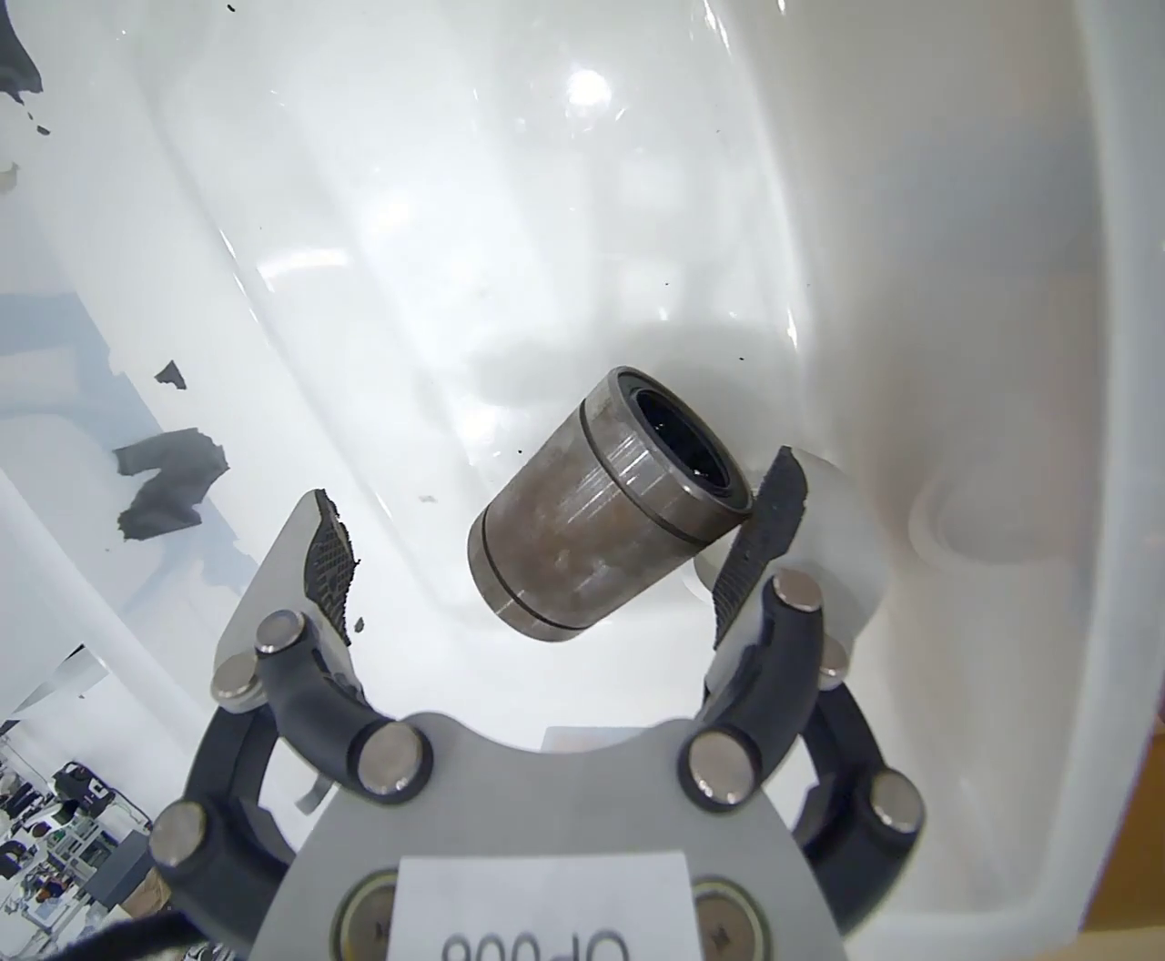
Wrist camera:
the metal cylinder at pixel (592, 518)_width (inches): 1.9
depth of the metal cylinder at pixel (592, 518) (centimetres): 10.6
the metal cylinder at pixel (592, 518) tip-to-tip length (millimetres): 81
